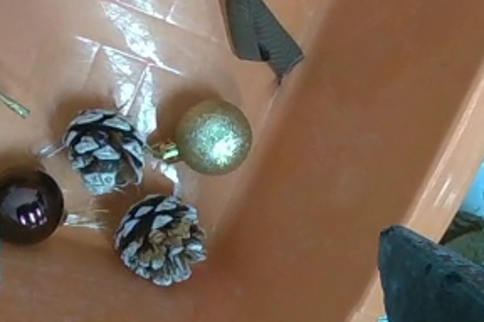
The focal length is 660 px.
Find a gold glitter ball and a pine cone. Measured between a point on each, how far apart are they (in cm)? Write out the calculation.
Gold glitter ball: at (214, 135), depth ≈ 32.8 cm
Pine cone: at (162, 237), depth ≈ 32.4 cm
Offset across the image ≈ 5.7 cm
Depth offset = 32.8 - 32.4 = 0.4 cm
Distance = sqrt(offset across the image^2 + depth offset^2) = sqrt(5.7^2 + 0.4^2) = 5.7 cm
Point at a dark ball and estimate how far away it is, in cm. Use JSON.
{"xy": [24, 202], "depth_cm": 29.7}
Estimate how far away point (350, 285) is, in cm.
29.3
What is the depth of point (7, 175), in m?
0.30
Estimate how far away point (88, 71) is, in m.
0.32
